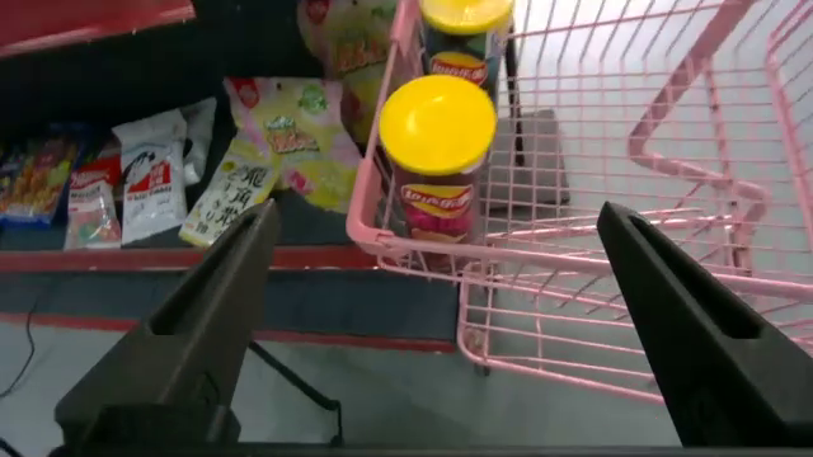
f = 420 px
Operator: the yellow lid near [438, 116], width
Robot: 6.7 cm
